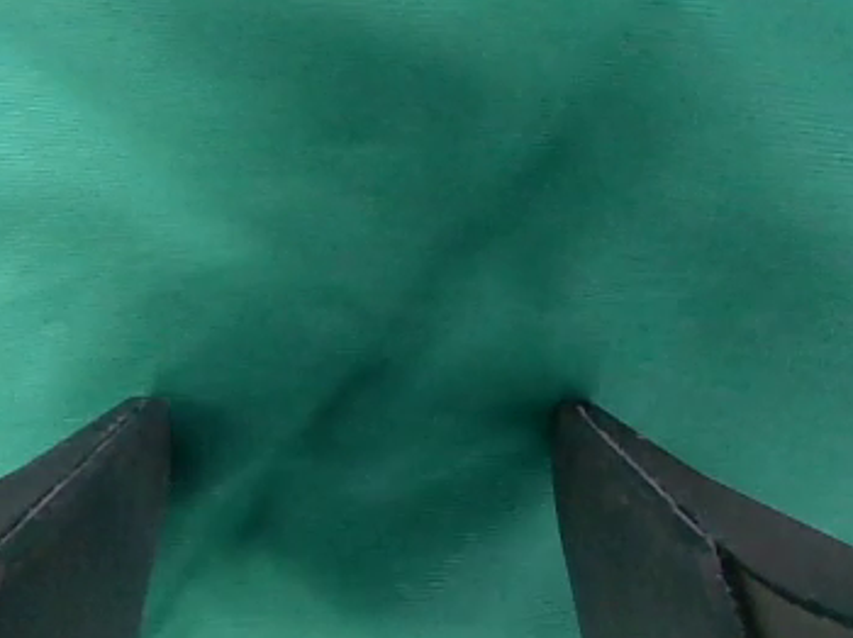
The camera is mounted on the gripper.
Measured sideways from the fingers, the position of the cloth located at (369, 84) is 0.4 cm right.
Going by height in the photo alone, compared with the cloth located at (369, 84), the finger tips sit lower.
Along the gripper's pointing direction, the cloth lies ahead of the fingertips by 2.4 cm.
